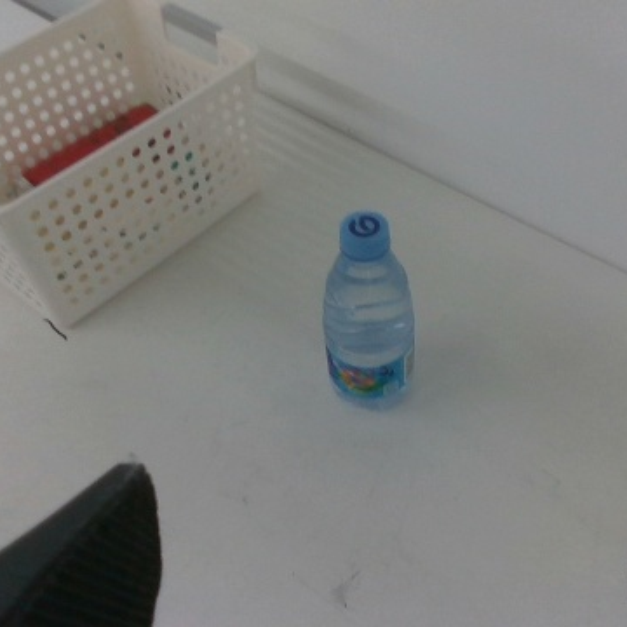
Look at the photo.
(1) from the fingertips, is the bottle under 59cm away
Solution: Yes.
